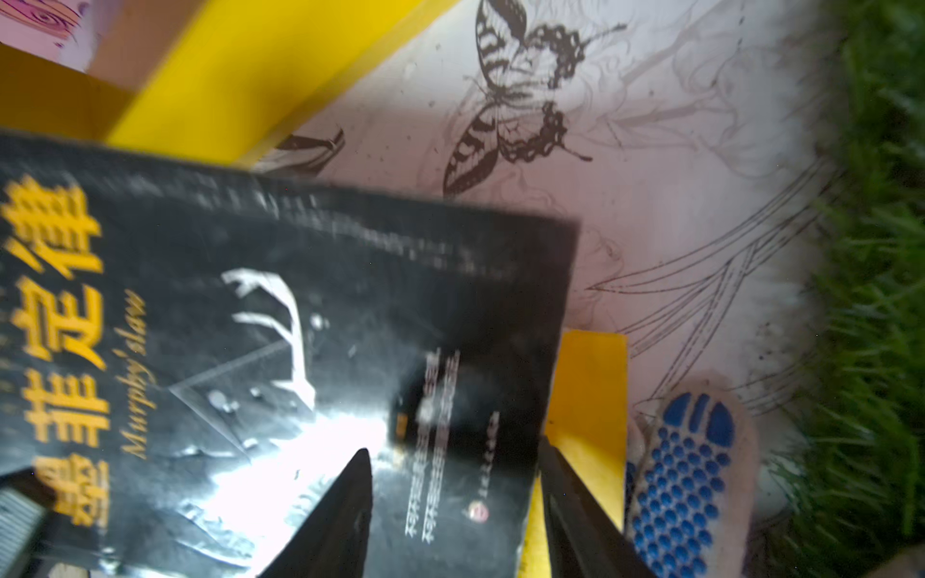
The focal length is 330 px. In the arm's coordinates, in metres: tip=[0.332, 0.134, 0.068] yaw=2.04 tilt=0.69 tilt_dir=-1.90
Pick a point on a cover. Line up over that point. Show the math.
Cover: pixel (245, 326)
Where the gripper would land: (473, 445)
Offset right in the picture ≈ -0.075 m
Offset up in the picture ≈ 0.036 m
Picture right, in the arm's axes = (cos(yaw), sin(yaw)) = (cos(2.04), sin(2.04)) = (-0.452, 0.892)
Picture up, in the arm's axes = (-sin(yaw), cos(yaw)) = (-0.892, -0.452)
Move = offset right · picture right + offset up · picture up = -0.075 · (-0.452, 0.892) + 0.036 · (-0.892, -0.452) = (0.002, -0.083) m
Target = tip + move = (0.332, 0.134) + (0.002, -0.083) = (0.334, 0.051) m
Length of the move = √(0.002² + (-0.083)²) = 0.083 m
Lined up already (within 0.02 m)? 0.083 ≥ 0.02, so no
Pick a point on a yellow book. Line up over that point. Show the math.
Yellow book: pixel (586, 420)
Where the gripper would land: (473, 445)
Offset right in the picture ≈ 0.033 m
Offset up in the picture ≈ 0.010 m
Picture right, in the arm's axes = (cos(yaw), sin(yaw)) = (cos(2.04), sin(2.04)) = (-0.452, 0.892)
Picture up, in the arm's axes = (-sin(yaw), cos(yaw)) = (-0.892, -0.452)
Move = offset right · picture right + offset up · picture up = 0.033 · (-0.452, 0.892) + 0.010 · (-0.892, -0.452) = (-0.024, 0.025) m
Target = tip + move = (0.332, 0.134) + (-0.024, 0.025) = (0.308, 0.159) m
Length of the move = √((-0.024)² + 0.025²) = 0.035 m
Lined up already (within 0.02 m)? 0.035 ≥ 0.02, so no
